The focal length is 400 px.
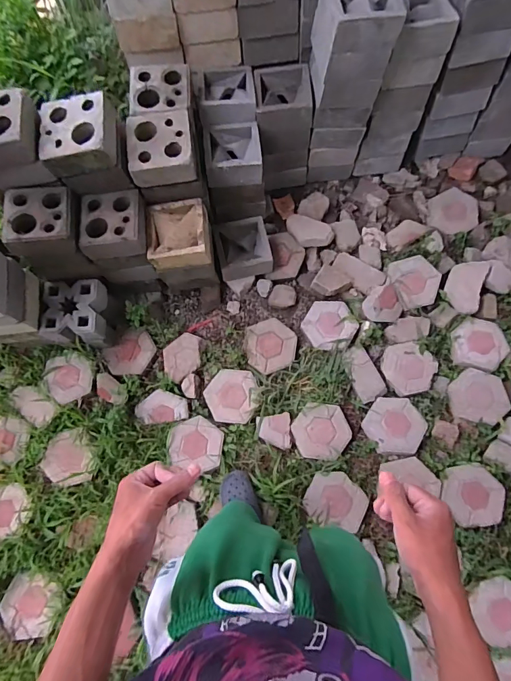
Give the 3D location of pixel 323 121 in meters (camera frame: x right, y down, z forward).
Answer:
(0.243, -0.783, 1.466)

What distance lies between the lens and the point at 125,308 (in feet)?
5.009

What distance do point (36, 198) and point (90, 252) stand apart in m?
0.219

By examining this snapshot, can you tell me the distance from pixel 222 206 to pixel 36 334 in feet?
2.793

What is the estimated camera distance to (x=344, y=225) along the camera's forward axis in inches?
64.44

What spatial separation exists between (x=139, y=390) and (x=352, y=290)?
3.009 ft

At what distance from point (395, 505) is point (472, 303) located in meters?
1.357

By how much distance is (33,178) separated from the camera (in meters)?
1.255

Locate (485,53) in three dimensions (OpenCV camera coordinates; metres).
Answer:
(0.749, -0.934, 1.352)

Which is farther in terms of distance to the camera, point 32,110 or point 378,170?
point 378,170

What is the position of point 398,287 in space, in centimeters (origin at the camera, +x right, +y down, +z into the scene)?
(55.8, -20.6, 159.3)

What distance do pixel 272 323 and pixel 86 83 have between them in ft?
4.507

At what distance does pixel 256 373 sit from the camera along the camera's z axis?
4.958ft

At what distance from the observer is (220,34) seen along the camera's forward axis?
1.358 meters

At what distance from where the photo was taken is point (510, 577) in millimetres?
1296

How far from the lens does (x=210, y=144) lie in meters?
1.458

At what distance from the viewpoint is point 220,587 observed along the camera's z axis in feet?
1.488

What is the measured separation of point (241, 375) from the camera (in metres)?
1.522

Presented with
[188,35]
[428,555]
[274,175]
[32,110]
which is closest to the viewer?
[428,555]

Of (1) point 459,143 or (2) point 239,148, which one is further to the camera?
(1) point 459,143

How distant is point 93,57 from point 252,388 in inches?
67.80

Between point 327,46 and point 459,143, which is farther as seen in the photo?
point 459,143

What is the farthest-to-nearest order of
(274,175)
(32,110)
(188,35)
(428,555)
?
(274,175)
(188,35)
(32,110)
(428,555)
